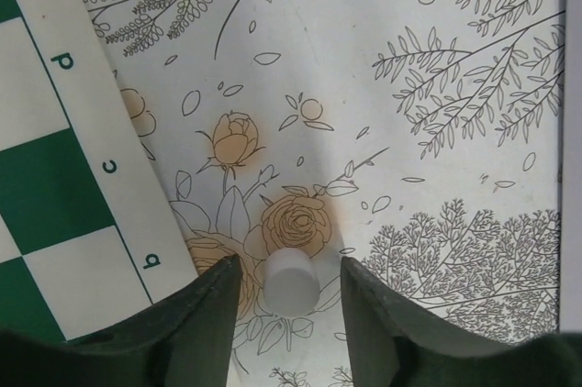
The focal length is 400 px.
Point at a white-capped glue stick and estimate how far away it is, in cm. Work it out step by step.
Location: (291, 283)
Edge pixels: (291, 248), (291, 317)
Apparent size = 317 - 248 = 69 px
Actual size: about 2.5 cm
Distance from the camera = focal length * actual size / apparent size = 400 * 2.5 / 69 = 14.5 cm
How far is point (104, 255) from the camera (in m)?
0.147
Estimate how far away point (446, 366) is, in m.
0.043
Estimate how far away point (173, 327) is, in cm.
8.0
